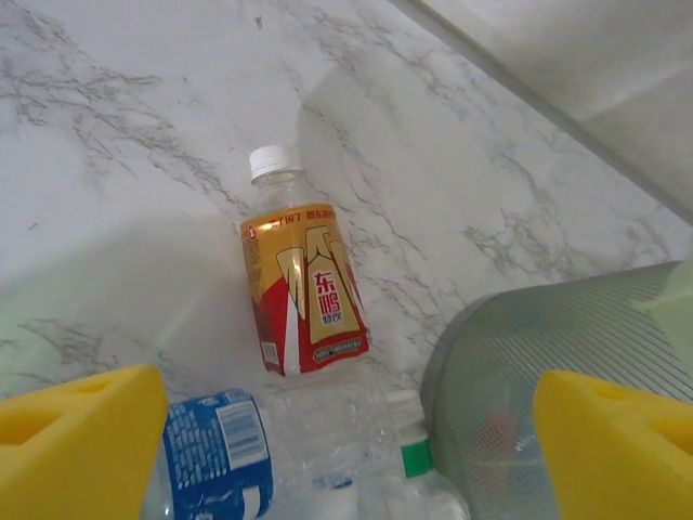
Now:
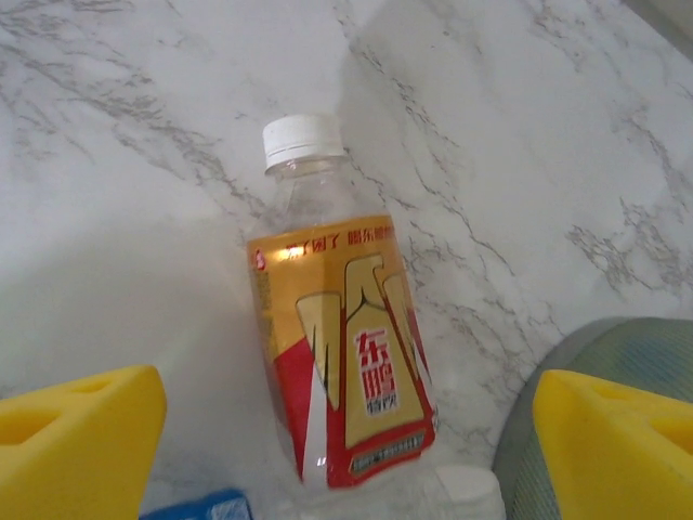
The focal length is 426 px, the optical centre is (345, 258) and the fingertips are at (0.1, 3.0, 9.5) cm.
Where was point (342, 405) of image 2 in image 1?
[307, 316]
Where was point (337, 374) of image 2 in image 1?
[303, 297]
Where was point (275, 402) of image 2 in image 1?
[260, 330]
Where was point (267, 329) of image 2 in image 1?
[258, 276]
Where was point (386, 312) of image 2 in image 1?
[332, 261]
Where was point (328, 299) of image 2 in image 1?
[296, 251]
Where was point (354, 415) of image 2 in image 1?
[315, 323]
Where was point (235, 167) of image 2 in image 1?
[228, 182]
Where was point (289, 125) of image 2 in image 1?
[267, 151]
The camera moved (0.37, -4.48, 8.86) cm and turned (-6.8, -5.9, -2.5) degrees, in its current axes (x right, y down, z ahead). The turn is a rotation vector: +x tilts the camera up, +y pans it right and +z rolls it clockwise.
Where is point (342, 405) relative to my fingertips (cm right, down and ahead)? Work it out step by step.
Same point in image 1: (307, 316)
Lens distortion: small
With the camera's turn undone = (307, 316) rotated by (6.8, 5.9, 2.5) degrees = (350, 264)
Shift in y = 264 - 405 = -141 px
Pixels from centre = 264 - 258 = 6 px
Depth = (focal length × move down - pixels from centre × move ahead) / shift = (426 × (-4.48) - 6 × 8.86) / (-141) = (-1908.48 - 53.16) / (-141) = -1961.64 / (-141) = 13.9 cm
Right of the camera = (x - centre x) × depth / focal length = (342 - 345) × 13.9 / 426 = -0.1 cm
Down from the camera = (y - centre y) × depth / focal length = (405 - 258) × 13.9 / 426 = 4.8 cm
From the fingertips = (right, down, depth) - fingertips = (-0.1, 4.8, 13.9) - (0.1, 3.0, 9.5) = (-0.2, 1.8, 4.4) cm
Between the fingers? no
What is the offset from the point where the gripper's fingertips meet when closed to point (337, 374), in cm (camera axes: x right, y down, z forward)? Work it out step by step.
Same point in image 1: (303, 297)
Lens distortion: small
With the camera's turn undone = (303, 297) rotated by (6.8, 5.9, 2.5) degrees = (347, 245)
Shift in y = 245 - 374 = -129 px
Pixels from centre = 245 - 258 = -13 px
Depth = (focal length × move down - pixels from centre × move ahead) / shift = (426 × (-4.48) - (-13) × 8.86) / (-129) = (-1908.48 - (-115.18)) / (-129) = -1793.3 / (-129) = 13.9 cm
Right of the camera = (x - centre x) × depth / focal length = (337 - 345) × 13.9 / 426 = -0.3 cm
Down from the camera = (y - centre y) × depth / focal length = (374 - 258) × 13.9 / 426 = 3.8 cm
From the fingertips = (right, down, depth) - fingertips = (-0.3, 3.8, 13.9) - (0.1, 3.0, 9.5) = (-0.4, 0.8, 4.4) cm
Between the fingers? no
